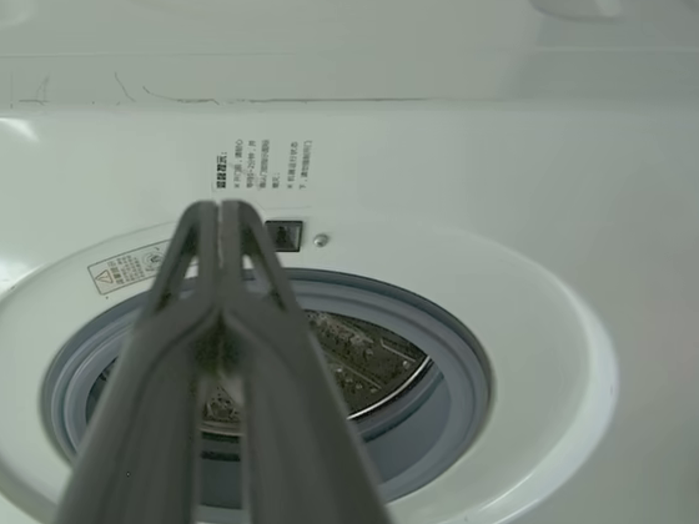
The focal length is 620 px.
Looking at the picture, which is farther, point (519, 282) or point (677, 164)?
point (519, 282)

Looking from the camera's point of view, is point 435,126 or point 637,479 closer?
point 435,126

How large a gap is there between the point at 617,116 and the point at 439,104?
0.285 feet

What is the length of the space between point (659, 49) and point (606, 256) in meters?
0.115

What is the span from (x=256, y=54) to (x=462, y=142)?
111 millimetres

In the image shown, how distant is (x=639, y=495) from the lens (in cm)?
61.0

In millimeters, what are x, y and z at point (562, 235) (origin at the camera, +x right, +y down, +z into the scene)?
(112, -16, 365)

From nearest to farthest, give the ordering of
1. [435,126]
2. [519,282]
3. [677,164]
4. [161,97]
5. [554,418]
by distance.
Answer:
[161,97] < [435,126] < [677,164] < [519,282] < [554,418]

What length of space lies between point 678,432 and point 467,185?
32.5 centimetres

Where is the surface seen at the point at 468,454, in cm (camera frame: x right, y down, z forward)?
(9.4, 15.8, 56.6)

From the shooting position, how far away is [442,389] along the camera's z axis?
0.563 metres

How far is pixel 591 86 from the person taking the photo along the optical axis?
31.4cm

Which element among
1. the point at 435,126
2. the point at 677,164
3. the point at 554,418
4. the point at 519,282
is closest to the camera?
the point at 435,126

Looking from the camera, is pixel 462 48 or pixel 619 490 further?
pixel 619 490

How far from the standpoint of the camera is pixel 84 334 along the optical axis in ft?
1.283

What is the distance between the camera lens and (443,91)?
11.63 inches

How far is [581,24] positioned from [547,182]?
107 mm

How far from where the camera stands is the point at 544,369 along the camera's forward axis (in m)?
0.491

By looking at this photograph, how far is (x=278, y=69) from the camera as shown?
29.5 cm

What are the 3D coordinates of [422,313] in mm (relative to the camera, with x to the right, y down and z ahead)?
(44, 32, 423)

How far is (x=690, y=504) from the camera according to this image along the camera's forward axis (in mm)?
641

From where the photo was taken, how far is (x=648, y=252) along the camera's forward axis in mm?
387
